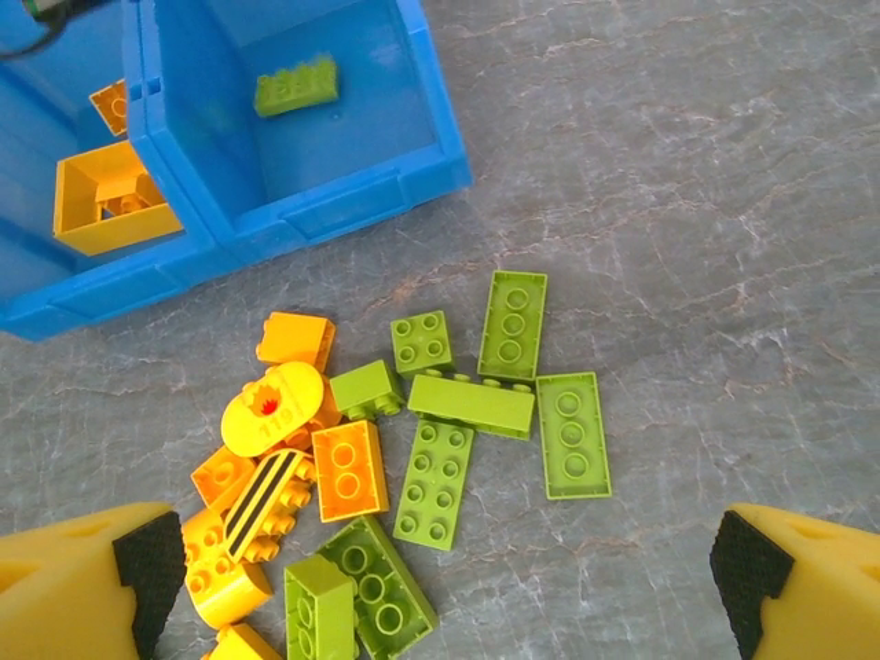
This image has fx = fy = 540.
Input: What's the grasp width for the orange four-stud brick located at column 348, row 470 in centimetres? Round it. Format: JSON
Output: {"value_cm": 4}
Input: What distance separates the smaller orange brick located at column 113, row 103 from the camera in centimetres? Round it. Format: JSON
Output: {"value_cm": 40}
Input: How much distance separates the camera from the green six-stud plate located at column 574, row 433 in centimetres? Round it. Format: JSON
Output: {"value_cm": 28}
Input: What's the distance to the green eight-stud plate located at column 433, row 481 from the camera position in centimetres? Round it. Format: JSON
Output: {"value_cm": 29}
